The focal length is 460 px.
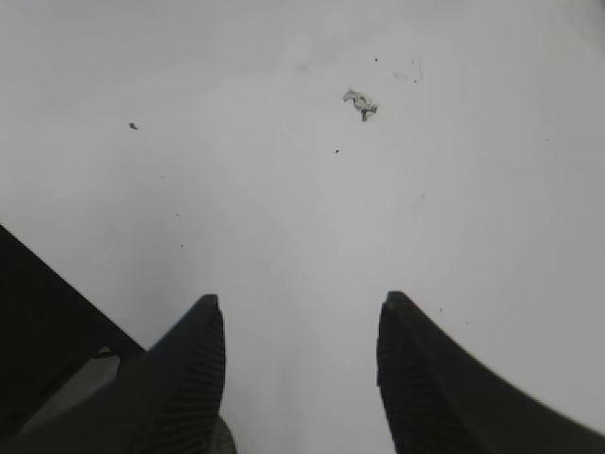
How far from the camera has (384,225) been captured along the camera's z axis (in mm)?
310

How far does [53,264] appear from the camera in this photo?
262mm

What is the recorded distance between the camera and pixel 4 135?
255mm

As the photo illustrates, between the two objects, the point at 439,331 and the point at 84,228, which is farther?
the point at 84,228

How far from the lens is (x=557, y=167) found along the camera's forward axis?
0.34 m

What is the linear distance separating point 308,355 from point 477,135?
0.620ft

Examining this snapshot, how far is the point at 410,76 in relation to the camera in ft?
1.02

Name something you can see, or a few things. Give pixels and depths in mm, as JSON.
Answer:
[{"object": "desk", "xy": [284, 189], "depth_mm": 293}]

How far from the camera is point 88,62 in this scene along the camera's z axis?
0.866 ft

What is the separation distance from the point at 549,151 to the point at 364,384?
0.21 metres

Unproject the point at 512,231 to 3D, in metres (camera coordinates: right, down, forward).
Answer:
(0.149, 0.016, 0.333)

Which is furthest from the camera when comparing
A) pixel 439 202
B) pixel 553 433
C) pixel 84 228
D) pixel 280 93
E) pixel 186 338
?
pixel 439 202

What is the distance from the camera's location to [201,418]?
0.09m

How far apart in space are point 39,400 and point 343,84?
0.57 metres

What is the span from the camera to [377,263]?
30.9 cm

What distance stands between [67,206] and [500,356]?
0.989 ft

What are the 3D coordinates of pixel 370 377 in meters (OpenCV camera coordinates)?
(0.044, 0.112, 0.309)

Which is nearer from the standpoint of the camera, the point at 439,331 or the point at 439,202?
the point at 439,331
